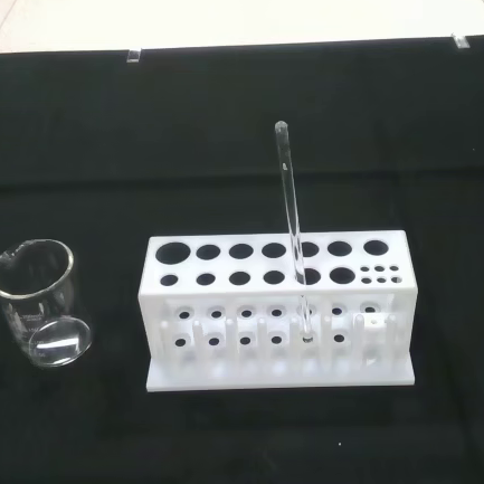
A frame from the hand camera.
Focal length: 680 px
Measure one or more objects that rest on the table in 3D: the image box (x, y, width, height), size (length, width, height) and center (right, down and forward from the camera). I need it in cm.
white test tube rack: [139, 230, 279, 161]; [22.5, 9.7, 9.0]; [3.3, 6.0, 59.6] cm

